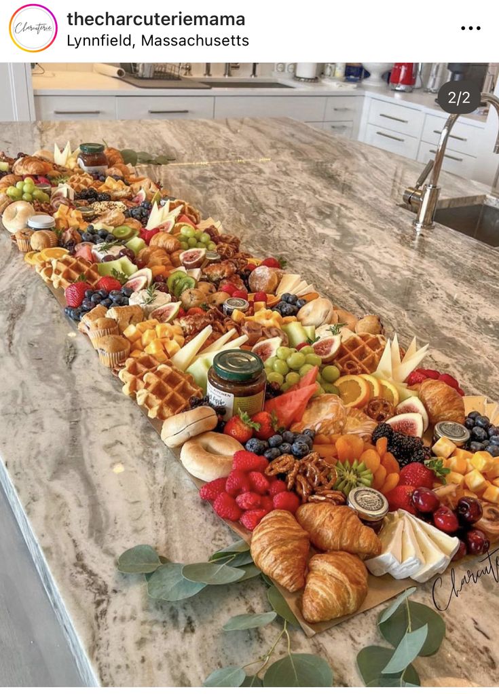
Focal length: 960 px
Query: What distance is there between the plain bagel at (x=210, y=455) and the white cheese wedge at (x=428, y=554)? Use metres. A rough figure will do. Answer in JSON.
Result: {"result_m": 0.3}
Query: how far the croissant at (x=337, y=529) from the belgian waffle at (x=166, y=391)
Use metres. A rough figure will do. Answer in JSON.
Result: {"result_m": 0.4}
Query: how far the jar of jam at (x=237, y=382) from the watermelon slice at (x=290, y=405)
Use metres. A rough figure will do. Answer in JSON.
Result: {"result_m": 0.1}
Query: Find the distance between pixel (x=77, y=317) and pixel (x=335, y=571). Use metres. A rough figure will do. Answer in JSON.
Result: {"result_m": 0.7}
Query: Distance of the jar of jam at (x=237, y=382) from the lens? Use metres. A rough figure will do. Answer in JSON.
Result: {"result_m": 1.3}
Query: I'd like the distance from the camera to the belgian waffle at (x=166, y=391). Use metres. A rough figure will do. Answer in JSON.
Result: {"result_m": 1.4}
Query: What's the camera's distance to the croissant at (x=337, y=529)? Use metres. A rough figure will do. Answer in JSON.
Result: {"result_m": 1.1}
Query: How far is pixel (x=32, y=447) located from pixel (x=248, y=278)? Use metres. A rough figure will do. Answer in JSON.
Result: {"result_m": 0.6}
